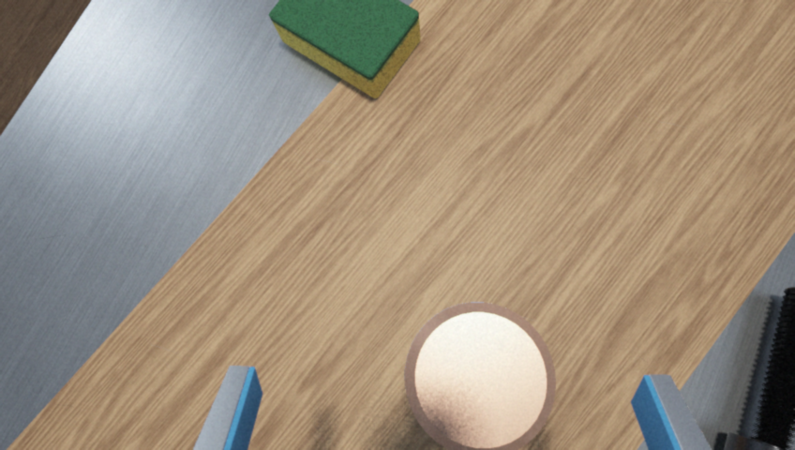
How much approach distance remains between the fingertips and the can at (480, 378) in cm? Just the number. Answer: 2.3
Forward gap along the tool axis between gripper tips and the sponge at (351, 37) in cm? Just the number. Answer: 24.6
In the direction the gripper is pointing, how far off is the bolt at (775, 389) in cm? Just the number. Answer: 8.0
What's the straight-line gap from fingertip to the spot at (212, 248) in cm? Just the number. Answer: 23.9
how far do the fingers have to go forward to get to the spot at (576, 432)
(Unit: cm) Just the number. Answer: 7.5
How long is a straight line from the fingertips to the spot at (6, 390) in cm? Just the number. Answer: 33.1
